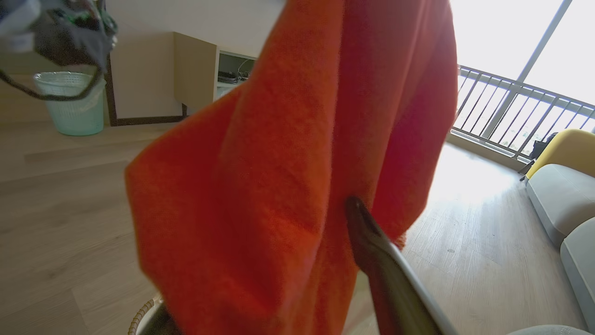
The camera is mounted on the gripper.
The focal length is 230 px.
Answer this for the image: the spot at (492,49) closer to the camera than the spot at (211,52)? True or false?
=> false
Answer this for the image: the spot at (117,194) closer to the camera than the spot at (100,127)? True or false?
=> true
Answer this for the image: the spot at (534,176) closer to the camera than the spot at (38,122)? True or false?
=> false
Distance of the spot at (129,62) from the lens?
=> 45.9 inches
Distance between the spot at (492,49) and the spot at (534,176) please
=> 65.6 inches
